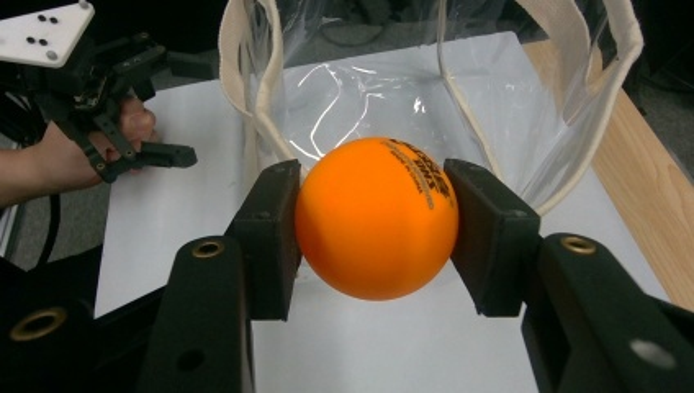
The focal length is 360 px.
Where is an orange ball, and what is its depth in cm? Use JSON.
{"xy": [377, 230], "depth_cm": 8.2}
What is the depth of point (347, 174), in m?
0.089
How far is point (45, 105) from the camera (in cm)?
27.6
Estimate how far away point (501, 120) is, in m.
0.383
